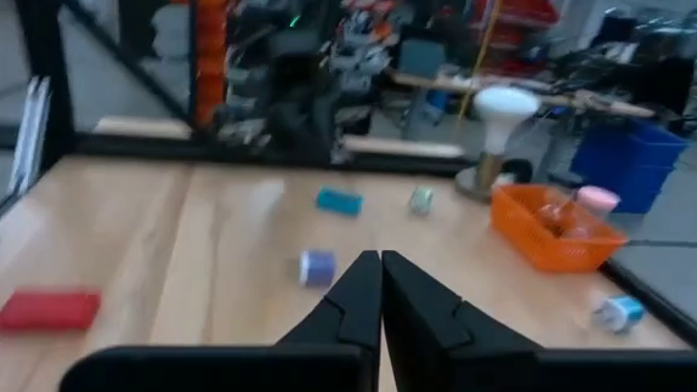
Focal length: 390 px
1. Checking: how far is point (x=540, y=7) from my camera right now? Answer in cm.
427.7 cm.
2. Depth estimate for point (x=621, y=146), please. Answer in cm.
Depth: 278.9 cm.
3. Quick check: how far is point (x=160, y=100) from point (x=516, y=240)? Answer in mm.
It comes to 536 mm.
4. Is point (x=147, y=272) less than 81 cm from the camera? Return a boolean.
True
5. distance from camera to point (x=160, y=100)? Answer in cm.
Maybe 55.7 cm.
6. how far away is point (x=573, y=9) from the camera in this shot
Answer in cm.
Roughly 431.1 cm.
